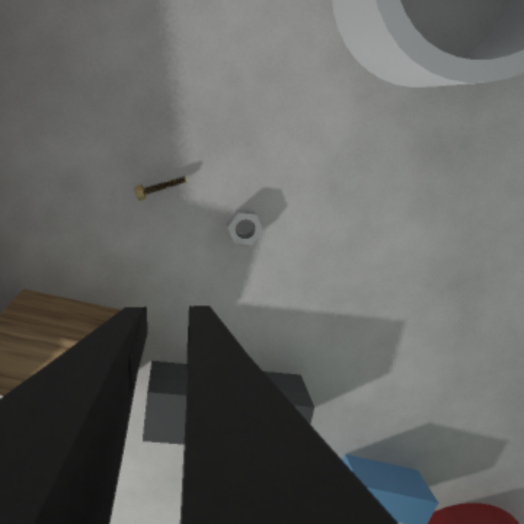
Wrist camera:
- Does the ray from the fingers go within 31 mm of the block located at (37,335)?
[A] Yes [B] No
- [B] No
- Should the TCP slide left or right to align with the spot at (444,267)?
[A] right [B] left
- [A] right
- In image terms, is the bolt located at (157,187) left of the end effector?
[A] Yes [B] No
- [A] Yes
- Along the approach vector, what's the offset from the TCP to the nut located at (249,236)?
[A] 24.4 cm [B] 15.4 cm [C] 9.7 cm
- [C] 9.7 cm
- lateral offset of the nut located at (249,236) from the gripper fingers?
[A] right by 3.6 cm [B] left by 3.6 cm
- [A] right by 3.6 cm
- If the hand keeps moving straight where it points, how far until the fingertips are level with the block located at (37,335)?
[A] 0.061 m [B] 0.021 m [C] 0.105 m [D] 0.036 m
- [A] 0.061 m
